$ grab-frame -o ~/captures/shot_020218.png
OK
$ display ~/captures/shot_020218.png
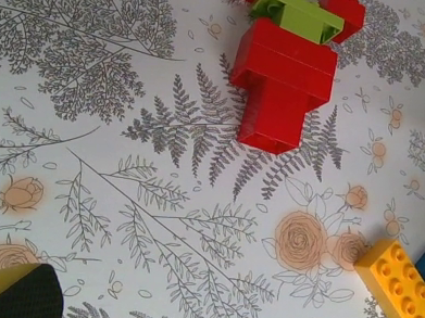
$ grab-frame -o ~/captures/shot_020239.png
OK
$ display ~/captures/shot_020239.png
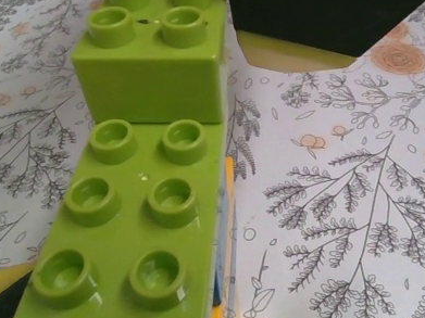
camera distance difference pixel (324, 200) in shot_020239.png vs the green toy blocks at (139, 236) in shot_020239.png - 5 inches
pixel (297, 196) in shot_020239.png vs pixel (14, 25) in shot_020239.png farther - pixel (14, 25) in shot_020239.png
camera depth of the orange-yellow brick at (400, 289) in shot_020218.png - 11 inches
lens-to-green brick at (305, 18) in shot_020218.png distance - 11 inches
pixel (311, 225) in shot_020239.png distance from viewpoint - 8 inches
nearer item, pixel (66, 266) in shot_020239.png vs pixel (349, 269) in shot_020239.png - pixel (66, 266) in shot_020239.png
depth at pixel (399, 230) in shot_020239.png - 8 inches
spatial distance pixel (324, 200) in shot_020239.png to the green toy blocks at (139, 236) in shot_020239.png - 6 inches
